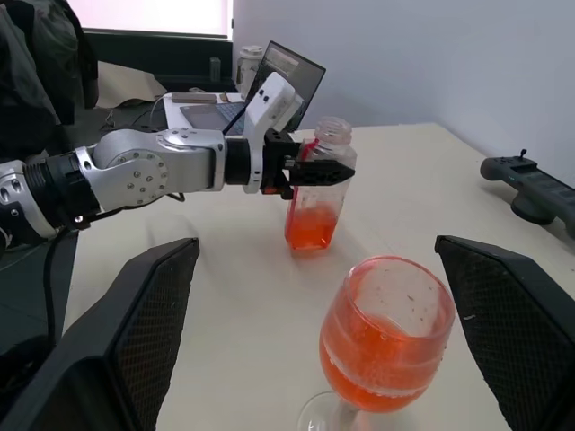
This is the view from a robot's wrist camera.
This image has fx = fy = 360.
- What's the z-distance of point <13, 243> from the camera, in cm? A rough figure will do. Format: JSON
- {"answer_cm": 29}
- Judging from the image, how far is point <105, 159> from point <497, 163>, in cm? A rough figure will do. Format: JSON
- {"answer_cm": 59}
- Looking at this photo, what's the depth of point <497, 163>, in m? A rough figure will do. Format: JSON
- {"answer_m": 0.59}
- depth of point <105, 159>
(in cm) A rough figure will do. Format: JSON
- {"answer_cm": 29}
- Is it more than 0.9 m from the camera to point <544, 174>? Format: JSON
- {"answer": false}
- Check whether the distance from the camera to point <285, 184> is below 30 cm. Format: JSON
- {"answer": false}
